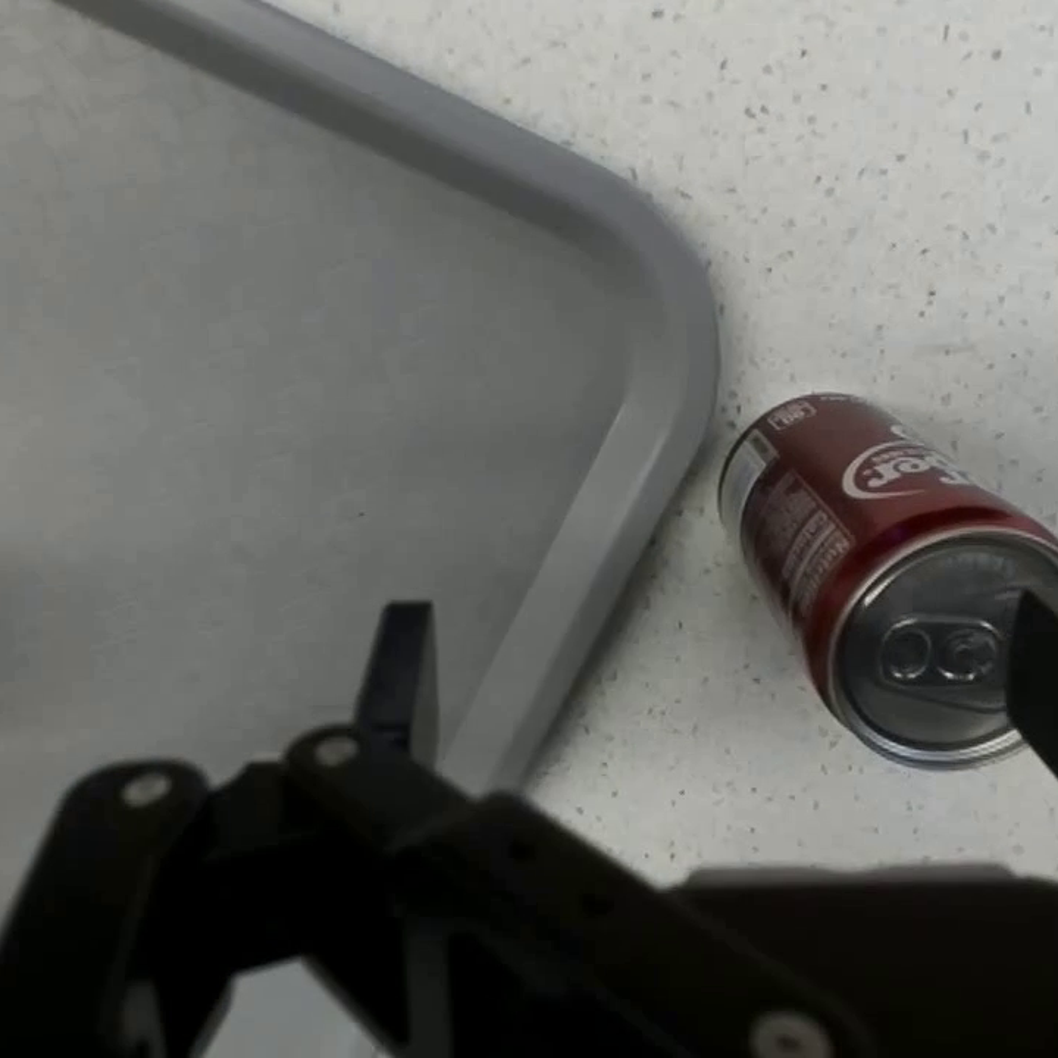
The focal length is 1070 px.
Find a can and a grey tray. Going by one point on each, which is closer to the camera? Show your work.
Can: pixel (895, 556), depth ≈ 20.6 cm
Grey tray: pixel (177, 350), depth ≈ 28.5 cm
Compare the depths: 20.6 < 28.5
Answer: can
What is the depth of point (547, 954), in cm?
7.9
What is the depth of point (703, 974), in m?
0.073
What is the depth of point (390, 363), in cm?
28.9
